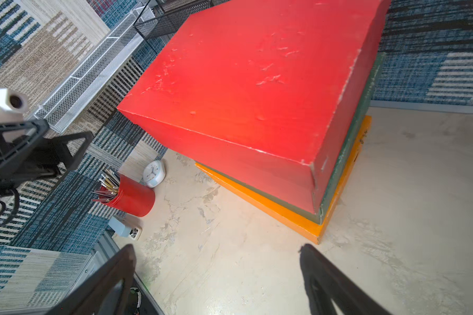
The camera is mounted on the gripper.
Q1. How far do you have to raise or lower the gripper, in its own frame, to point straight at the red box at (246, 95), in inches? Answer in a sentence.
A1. For the arm to point straight at the red box at (246, 95), its up/down shift in the tool frame is 2.3 inches up.

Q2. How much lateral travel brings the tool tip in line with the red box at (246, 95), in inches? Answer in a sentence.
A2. Measured left/right from the fingertips, the red box at (246, 95) sits 1.0 inches right.

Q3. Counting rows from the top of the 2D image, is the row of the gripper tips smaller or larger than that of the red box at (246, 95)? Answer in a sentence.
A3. The row number is larger for the gripper tips.

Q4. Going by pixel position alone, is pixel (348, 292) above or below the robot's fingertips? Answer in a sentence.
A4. In the image, pixel (348, 292) is below the robot's fingertips.

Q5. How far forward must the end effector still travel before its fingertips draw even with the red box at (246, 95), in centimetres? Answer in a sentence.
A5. Along the gripper's pointing direction, the red box at (246, 95) lies ahead of the fingertips by 12.2 centimetres.

